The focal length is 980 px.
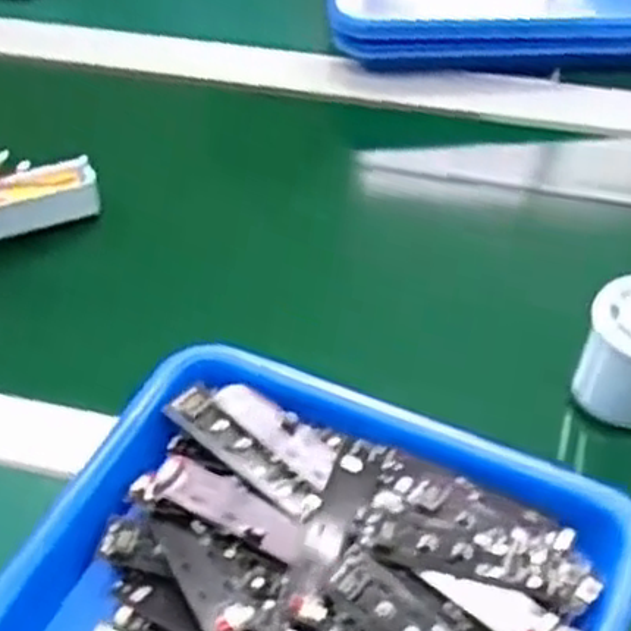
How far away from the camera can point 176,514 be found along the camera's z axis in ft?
1.466

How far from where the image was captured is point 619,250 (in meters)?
1.222

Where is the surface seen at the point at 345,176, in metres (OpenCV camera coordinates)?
(0.035, -0.157, 1.139)

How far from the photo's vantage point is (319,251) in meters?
1.138

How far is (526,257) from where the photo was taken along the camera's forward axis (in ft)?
4.005

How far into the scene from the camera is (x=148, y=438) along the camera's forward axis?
0.478m

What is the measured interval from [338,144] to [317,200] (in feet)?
0.216

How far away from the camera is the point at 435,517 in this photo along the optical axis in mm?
427

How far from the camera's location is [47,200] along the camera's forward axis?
0.636m

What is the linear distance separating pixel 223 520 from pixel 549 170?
34.36 inches

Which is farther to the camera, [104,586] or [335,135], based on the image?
[335,135]

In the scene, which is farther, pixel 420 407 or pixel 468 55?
pixel 420 407

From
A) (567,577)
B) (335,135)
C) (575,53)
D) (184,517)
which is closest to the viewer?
(567,577)

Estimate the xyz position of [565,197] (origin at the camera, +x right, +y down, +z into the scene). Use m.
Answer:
(0.305, -0.143, 1.210)

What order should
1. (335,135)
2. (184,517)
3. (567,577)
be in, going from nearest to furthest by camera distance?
(567,577) → (184,517) → (335,135)

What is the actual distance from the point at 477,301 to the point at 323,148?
27.0 centimetres

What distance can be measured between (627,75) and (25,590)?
55.6 centimetres

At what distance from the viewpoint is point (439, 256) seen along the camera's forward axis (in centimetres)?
118.8

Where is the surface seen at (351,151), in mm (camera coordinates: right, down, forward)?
(41, -184, 1131)

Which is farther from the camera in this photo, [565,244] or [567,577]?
[565,244]

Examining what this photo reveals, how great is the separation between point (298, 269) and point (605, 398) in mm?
648

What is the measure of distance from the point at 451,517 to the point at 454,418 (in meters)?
0.774

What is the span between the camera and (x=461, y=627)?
0.386m
